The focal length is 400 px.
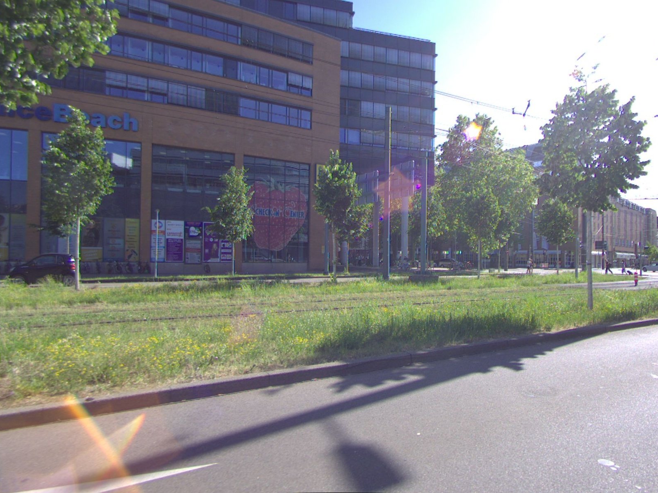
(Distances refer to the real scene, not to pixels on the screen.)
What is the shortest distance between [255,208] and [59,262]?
66.3 ft

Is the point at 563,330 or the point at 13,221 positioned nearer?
the point at 563,330

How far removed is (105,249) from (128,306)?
24848mm

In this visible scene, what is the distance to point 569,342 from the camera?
6634mm

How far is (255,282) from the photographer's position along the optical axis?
18638 mm

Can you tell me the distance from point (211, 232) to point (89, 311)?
26422mm

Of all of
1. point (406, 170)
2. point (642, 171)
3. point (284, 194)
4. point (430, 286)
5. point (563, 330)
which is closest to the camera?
point (563, 330)

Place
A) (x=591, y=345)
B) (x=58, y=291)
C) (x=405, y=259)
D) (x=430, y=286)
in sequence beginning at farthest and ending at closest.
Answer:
(x=405, y=259)
(x=430, y=286)
(x=58, y=291)
(x=591, y=345)

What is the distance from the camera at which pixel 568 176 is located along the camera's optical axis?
10.2m

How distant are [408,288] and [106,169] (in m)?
13.1

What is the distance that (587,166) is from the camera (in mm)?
9499

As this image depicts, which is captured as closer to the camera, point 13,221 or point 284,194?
point 13,221

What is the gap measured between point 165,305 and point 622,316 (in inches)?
454

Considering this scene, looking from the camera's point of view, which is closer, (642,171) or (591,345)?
(591,345)

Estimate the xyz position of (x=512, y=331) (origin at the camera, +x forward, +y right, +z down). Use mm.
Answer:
(7051, 3242, 1440)

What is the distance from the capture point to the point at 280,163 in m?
40.3

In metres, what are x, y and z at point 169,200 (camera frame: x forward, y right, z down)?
(35.03, -13.58, -3.75)

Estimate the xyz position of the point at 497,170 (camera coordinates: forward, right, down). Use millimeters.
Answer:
(48056, 20228, -8758)

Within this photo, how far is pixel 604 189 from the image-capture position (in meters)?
9.56

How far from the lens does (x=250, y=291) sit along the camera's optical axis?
15.4 m

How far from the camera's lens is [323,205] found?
67.0 ft

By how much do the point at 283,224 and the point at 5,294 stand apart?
91.5ft

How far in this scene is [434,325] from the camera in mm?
7276
